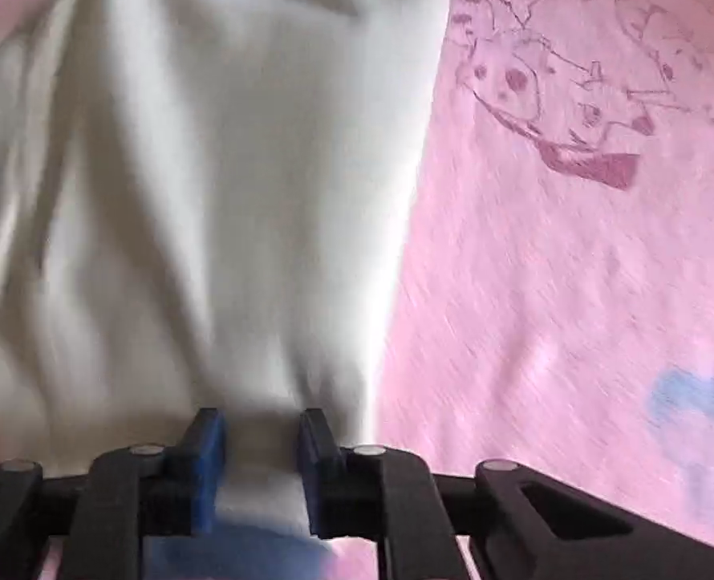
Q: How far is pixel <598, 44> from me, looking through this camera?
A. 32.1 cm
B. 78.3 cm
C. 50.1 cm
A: A
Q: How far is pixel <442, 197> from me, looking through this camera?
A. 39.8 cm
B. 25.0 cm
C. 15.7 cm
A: B
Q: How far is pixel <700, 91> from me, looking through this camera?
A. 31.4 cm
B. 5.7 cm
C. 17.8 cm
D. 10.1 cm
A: A
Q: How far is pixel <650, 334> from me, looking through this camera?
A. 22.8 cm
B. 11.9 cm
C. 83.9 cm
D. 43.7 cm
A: A
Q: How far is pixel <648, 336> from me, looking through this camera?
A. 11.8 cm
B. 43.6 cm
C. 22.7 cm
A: C
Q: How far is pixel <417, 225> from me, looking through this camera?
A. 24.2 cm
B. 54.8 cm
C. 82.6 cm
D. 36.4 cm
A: A
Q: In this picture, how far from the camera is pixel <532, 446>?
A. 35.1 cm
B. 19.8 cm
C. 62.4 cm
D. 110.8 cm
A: B
